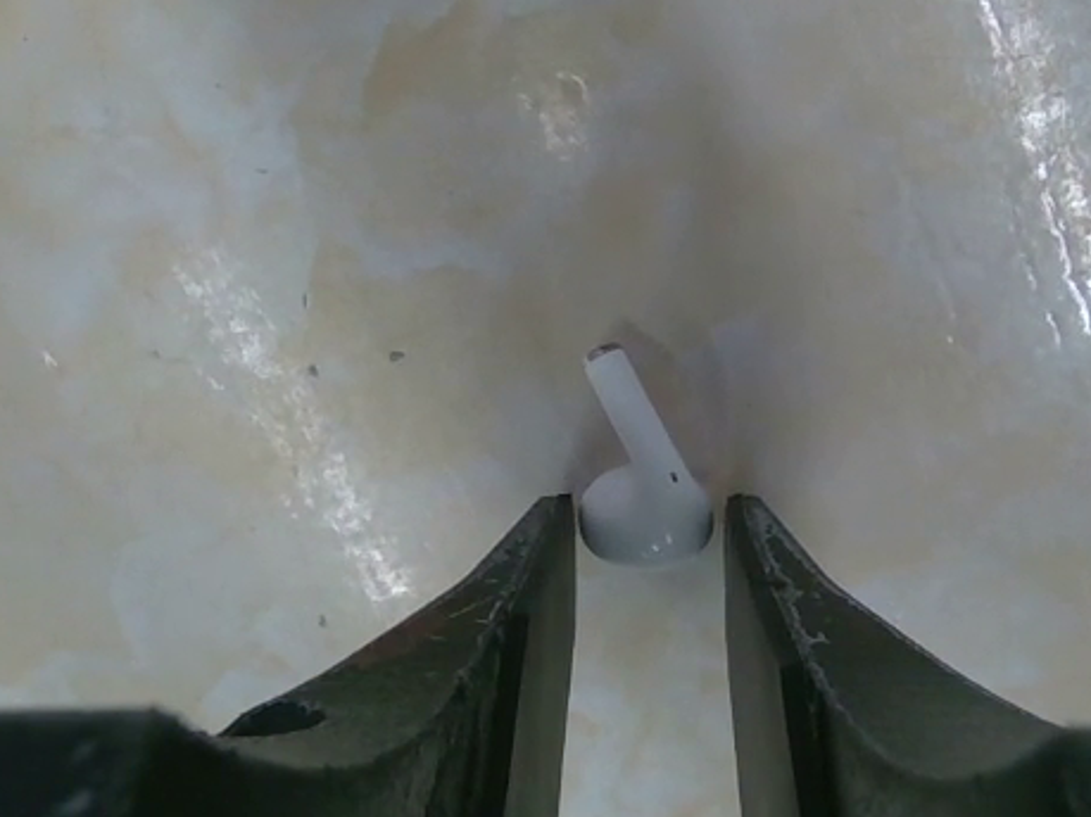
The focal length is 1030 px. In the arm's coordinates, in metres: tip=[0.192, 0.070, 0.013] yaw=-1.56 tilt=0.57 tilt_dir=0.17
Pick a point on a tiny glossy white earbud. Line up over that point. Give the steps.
Tiny glossy white earbud: pixel (645, 507)
Spot straight below the gripper: (651, 512)
Offset right in the image ≈ -0.001 m
Offset up in the image ≈ 0.001 m
Image right, in the arm's axes = (cos(yaw), sin(yaw)) = (cos(-1.56), sin(-1.56)) = (0.011, -1.000)
Image up, in the arm's axes = (-sin(yaw), cos(yaw)) = (1.000, 0.011)
Move = offset right · image right + offset up · image up = -0.001 · (0.011, -1.000) + 0.001 · (1.000, 0.011) = (0.001, 0.001) m
Goal = tip + move = (0.192, 0.070) + (0.001, 0.001) = (0.193, 0.071) m
Length of the move = √(0.001² + 0.001²) = 0.001 m
Lined up already (within 0.02 m)? 0.001 < 0.02, so yes
